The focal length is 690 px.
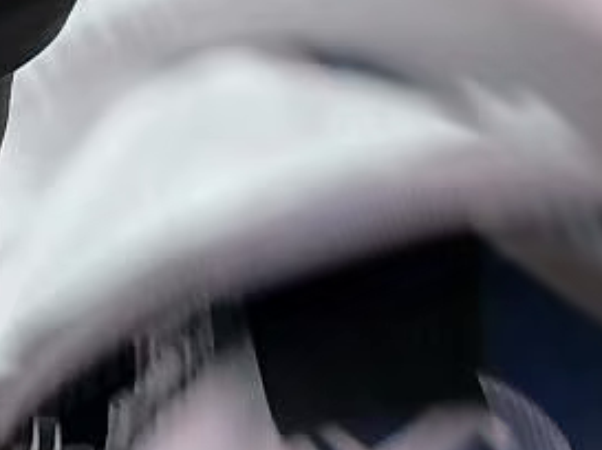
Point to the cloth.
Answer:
(375,131)

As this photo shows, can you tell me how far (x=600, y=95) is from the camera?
11.4 cm

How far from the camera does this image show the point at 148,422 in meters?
0.10

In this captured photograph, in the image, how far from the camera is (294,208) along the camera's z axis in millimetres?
110

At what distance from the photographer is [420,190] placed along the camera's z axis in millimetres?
115

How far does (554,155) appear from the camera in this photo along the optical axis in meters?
0.12

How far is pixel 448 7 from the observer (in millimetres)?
110
